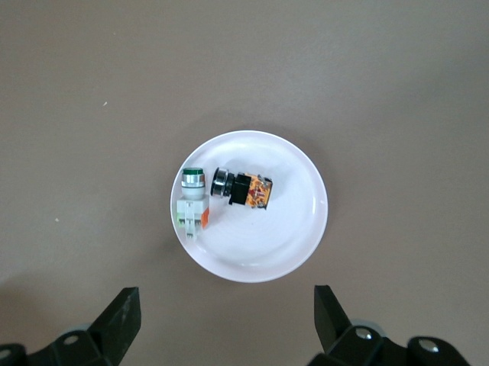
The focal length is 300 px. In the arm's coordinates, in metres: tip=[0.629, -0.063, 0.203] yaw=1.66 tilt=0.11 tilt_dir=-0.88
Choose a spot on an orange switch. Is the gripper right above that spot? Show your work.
Orange switch: pixel (244, 191)
Going straight down, the gripper lands at: (248, 209)
Gap right in the picture ≈ -0.004 m
Gap up in the picture ≈ 0.021 m
Picture right, in the arm's axes = (cos(yaw), sin(yaw)) = (cos(1.66), sin(1.66)) = (-0.089, 0.996)
Picture up, in the arm's axes = (-sin(yaw), cos(yaw)) = (-0.996, -0.089)
Move = gap right * picture right + gap up * picture up = -0.004 * (-0.089, 0.996) + 0.021 * (-0.996, -0.089) = (-0.021, -0.006) m
Target = tip + move = (0.629, -0.063) + (-0.021, -0.006) = (0.608, -0.069) m
Distance to move = sqrt((-0.021)^2 + (-0.006)^2) = 0.022 m
Lined up (within 0.02 m)? 0.022 >= 0.02, so no
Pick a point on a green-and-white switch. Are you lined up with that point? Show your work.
Green-and-white switch: pixel (190, 204)
Going straight down, the gripper lands at: (248, 209)
Gap right in the picture ≈ -0.065 m
Gap up in the picture ≈ 0.007 m
Picture right, in the arm's axes = (cos(yaw), sin(yaw)) = (cos(1.66), sin(1.66)) = (-0.089, 0.996)
Picture up, in the arm's axes = (-sin(yaw), cos(yaw)) = (-0.996, -0.089)
Move = gap right * picture right + gap up * picture up = -0.065 * (-0.089, 0.996) + 0.007 * (-0.996, -0.089) = (-0.001, -0.065) m
Target = tip + move = (0.629, -0.063) + (-0.001, -0.065) = (0.628, -0.128) m
Distance to move = sqrt((-0.001)^2 + (-0.065)^2) = 0.065 m
Lined up (within 0.02 m)? 0.065 >= 0.02, so no
